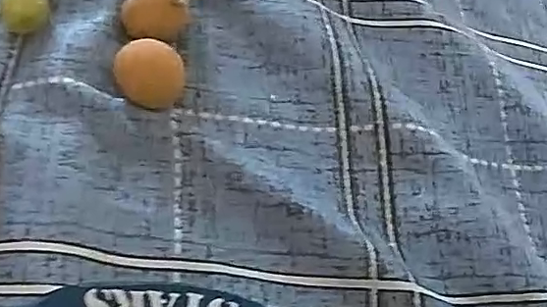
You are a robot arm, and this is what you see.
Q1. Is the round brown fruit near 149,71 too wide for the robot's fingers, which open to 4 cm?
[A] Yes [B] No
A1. [B]

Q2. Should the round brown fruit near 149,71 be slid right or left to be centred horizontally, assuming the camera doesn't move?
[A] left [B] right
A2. [B]

